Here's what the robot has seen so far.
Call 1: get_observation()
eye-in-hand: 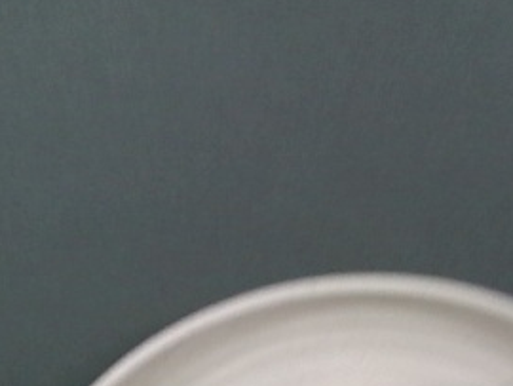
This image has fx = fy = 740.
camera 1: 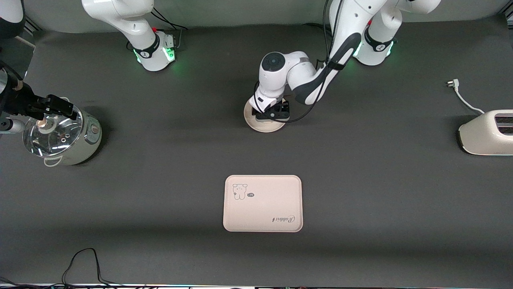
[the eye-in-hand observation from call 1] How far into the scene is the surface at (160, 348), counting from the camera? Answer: 0.18m
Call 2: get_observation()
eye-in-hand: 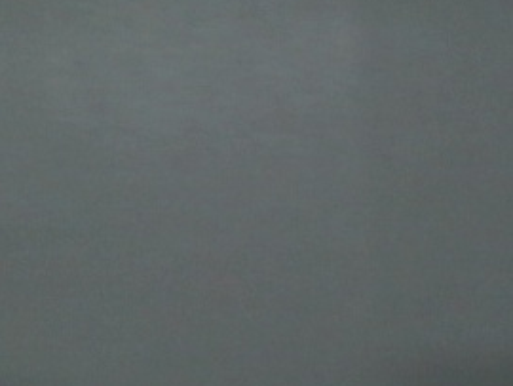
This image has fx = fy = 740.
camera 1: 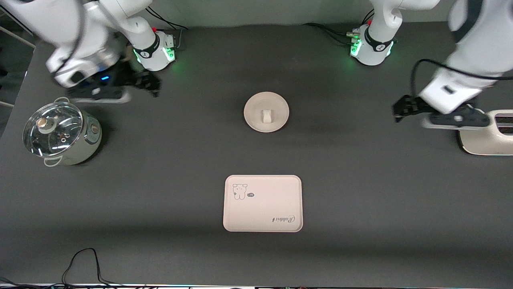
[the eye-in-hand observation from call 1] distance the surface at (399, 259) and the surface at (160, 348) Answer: 0.07m
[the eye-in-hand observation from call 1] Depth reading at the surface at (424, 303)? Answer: 0.18m
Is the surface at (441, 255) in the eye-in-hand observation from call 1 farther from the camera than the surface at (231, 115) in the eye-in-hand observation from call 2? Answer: no
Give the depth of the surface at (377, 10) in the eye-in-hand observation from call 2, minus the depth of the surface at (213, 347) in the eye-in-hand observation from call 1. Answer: 0.33m
